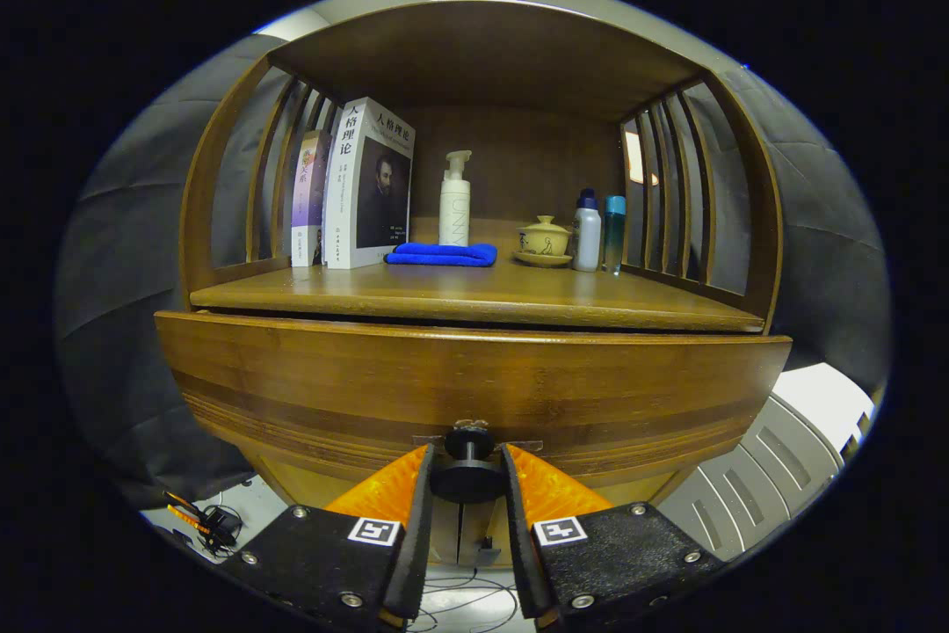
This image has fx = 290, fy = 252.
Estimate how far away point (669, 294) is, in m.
0.234
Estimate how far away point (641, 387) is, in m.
0.131
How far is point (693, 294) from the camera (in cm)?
24.8
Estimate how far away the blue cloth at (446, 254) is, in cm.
36.7
